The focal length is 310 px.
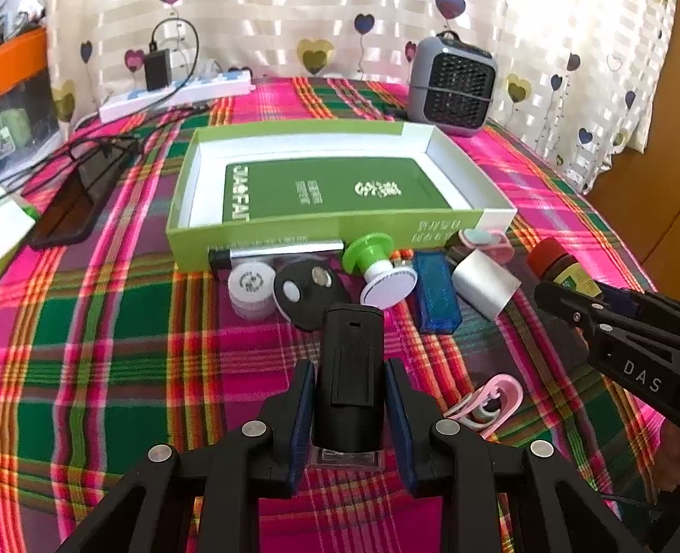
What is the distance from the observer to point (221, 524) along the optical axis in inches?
1.67

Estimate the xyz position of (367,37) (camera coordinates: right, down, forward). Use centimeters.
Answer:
(4.9, -44.5, 46.1)

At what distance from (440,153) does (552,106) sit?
2.018 ft

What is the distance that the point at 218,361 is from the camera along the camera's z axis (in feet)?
0.479

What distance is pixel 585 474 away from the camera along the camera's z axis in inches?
4.44

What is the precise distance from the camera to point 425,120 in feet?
1.166

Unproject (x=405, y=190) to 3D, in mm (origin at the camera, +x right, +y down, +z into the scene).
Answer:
(56, -74, 261)

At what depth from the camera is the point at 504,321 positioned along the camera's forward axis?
0.602ft

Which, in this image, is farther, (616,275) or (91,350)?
(616,275)

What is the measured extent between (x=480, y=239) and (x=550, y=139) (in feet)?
2.892

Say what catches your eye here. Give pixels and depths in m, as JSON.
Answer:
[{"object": "plaid desk", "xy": [117, 349], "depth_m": 0.139}, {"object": "green box", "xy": [337, 185], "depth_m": 0.253}]

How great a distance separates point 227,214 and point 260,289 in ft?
0.288

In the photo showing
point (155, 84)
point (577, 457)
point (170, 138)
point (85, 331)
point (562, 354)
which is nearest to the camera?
point (577, 457)

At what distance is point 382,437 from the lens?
9.7 centimetres

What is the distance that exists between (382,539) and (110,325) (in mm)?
182

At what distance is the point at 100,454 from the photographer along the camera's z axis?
0.101 meters

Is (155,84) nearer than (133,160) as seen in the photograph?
No

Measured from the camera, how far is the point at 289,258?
0.175 m
